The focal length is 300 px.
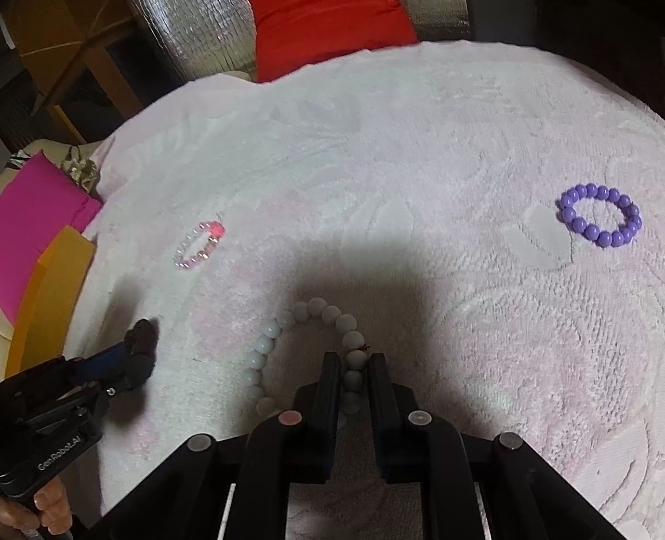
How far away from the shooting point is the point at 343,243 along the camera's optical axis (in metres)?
0.18

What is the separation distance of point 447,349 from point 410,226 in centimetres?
7.6

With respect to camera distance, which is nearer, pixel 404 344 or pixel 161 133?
pixel 404 344

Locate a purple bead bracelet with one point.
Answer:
(598, 214)

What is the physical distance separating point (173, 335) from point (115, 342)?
9.3 cm

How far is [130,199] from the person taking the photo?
401 millimetres

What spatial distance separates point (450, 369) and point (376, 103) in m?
0.27

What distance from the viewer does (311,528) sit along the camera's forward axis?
3.74 inches

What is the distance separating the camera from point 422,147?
0.679ft

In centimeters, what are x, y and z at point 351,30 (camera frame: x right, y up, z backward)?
(3.4, 56.1, -52.1)

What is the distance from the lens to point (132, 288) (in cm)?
24.2

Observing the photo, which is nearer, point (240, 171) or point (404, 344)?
point (404, 344)

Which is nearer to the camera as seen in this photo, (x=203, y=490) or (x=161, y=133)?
(x=203, y=490)

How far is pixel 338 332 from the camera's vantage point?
5.71 inches

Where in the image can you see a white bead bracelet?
[268,335]

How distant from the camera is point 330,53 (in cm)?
55.0

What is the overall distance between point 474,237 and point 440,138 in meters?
0.10

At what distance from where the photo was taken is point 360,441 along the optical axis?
0.368 ft

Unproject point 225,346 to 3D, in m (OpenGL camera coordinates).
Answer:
(-0.064, -0.044, -0.163)
